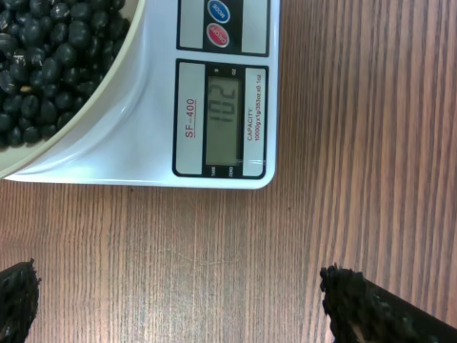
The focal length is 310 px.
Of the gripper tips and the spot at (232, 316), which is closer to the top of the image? The gripper tips are nearer the top of the image than the spot at (232, 316).
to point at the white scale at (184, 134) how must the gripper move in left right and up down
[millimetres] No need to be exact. Just 2mm to the left and 13mm up.
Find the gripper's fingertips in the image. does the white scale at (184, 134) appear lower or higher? The white scale at (184, 134) is higher in the image.
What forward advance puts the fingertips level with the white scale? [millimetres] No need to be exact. The white scale: 98mm.
